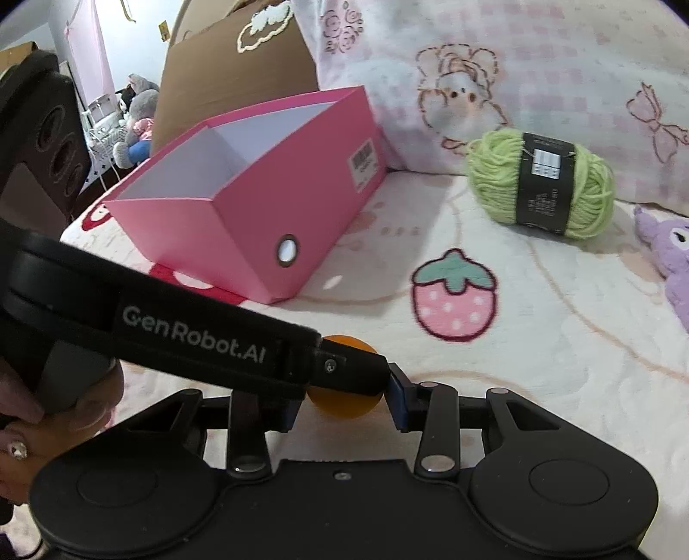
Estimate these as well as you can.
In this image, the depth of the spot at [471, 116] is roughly 25.5 cm.
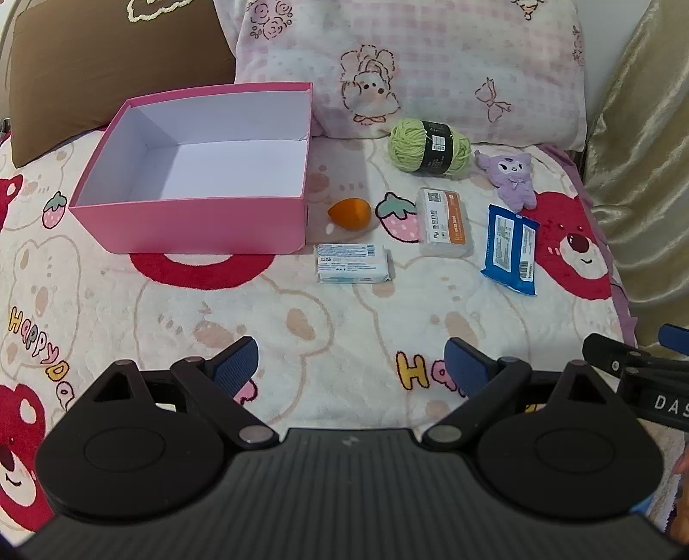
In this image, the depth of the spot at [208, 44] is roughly 40.0 cm.
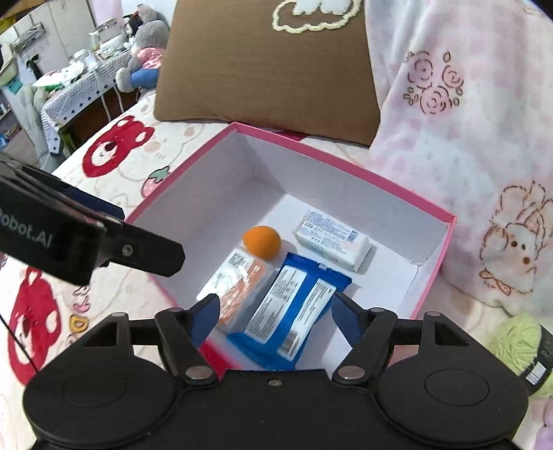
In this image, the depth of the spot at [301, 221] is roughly 31.5 cm.
